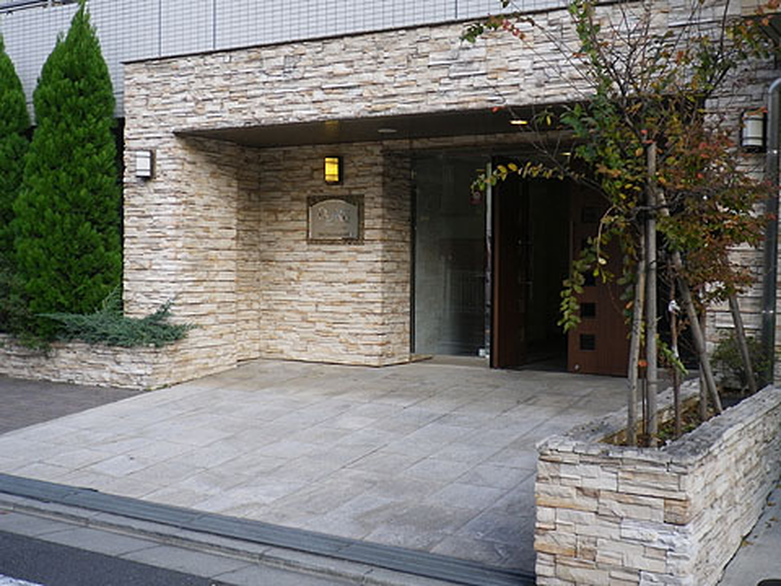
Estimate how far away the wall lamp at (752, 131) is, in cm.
700.4
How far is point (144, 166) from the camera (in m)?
9.748
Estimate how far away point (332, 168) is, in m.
10.372
